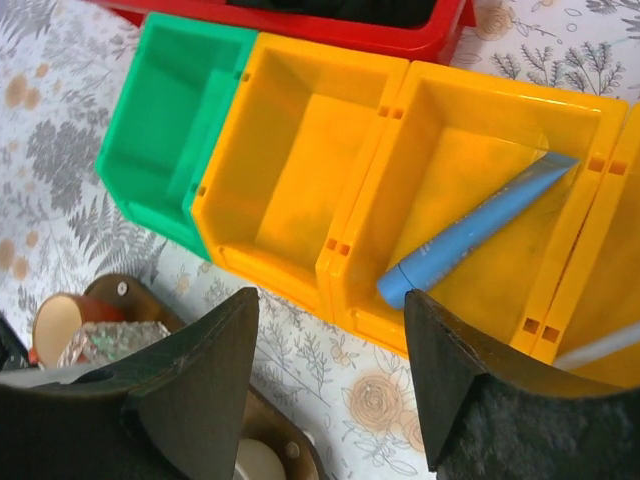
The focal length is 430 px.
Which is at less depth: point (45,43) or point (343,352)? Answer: point (343,352)
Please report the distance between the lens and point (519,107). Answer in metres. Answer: 0.24 m
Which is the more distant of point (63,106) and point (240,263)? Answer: point (63,106)
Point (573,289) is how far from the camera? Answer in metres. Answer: 0.21 m
